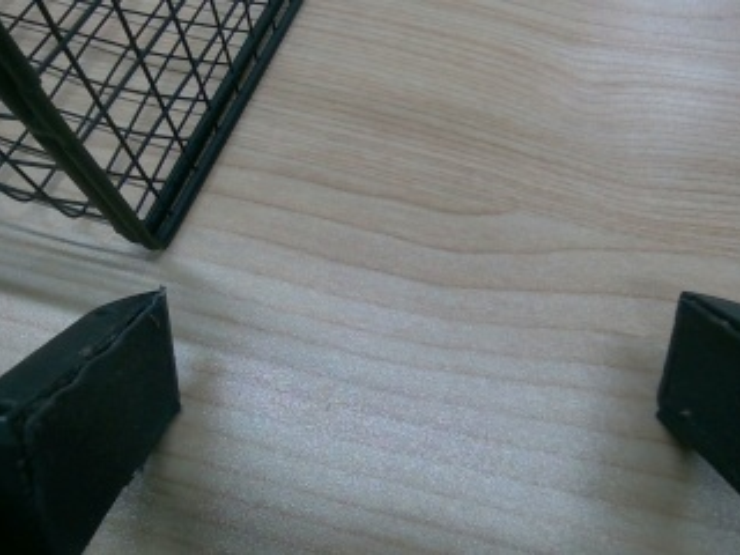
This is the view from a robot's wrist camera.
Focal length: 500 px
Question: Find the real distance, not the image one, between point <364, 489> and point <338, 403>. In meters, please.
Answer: 0.016 m

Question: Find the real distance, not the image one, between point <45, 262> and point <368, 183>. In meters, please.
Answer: 0.074 m

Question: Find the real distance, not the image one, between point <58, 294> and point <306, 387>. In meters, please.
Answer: 0.058 m

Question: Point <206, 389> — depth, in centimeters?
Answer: 9.7 cm

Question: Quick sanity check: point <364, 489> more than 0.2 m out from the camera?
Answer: nope

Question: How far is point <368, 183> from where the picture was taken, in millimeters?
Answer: 119 mm

